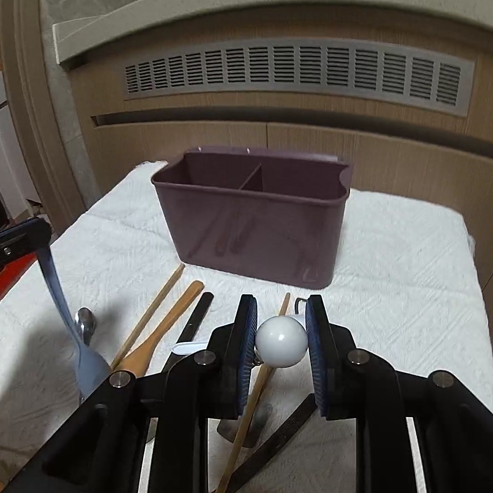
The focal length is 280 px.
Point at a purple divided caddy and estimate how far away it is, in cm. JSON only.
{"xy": [263, 214], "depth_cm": 24.0}
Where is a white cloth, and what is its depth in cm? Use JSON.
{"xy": [404, 289], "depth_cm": 27.6}
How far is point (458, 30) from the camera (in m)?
0.241
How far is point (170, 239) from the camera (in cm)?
35.3
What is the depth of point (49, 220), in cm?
63.1
